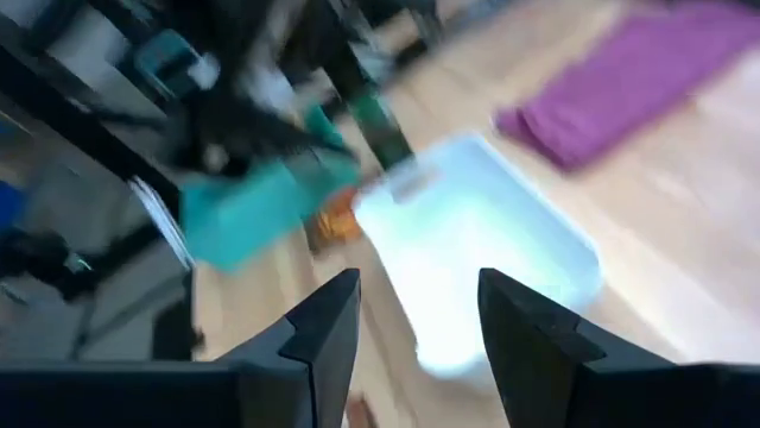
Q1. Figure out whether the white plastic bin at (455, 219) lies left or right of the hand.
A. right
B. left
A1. A.

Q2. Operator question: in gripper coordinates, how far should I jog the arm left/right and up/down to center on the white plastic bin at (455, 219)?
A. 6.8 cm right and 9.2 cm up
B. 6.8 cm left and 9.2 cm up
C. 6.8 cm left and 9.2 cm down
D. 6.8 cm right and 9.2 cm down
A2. D.

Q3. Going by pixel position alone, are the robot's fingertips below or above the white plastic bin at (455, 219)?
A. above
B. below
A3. B.

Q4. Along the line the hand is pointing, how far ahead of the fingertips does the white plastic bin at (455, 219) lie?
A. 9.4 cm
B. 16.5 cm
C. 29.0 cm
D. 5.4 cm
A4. C.

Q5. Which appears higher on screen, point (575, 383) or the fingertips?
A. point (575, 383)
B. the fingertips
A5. B.

